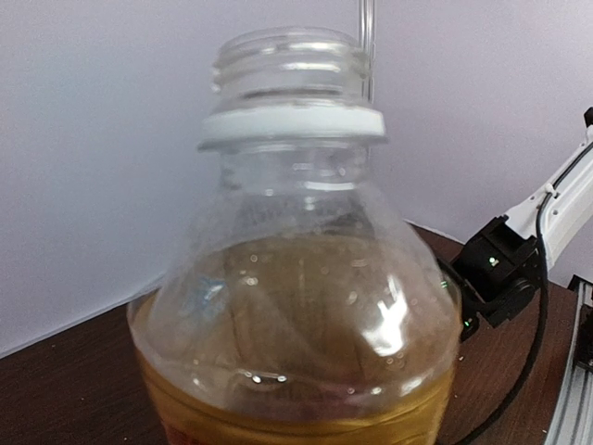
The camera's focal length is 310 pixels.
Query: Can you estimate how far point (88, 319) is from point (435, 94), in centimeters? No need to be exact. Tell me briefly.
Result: In the real scene, point (435, 94) and point (88, 319) are separated by 97 cm, point to point.
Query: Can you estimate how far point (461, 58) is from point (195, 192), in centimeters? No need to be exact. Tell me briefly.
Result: In the real scene, point (195, 192) and point (461, 58) are separated by 71 cm, point to point.
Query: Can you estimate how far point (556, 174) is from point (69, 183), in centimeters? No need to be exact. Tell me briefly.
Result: In the real scene, point (69, 183) and point (556, 174) are separated by 70 cm, point to point.
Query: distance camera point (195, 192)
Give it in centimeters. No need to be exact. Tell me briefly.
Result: The camera is separated from point (195, 192) by 62 cm.
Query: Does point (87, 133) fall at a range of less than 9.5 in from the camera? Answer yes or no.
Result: no
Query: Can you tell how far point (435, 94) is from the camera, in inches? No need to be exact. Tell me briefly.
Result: Along the camera's viewing axis, point (435, 94) is 28 in out.
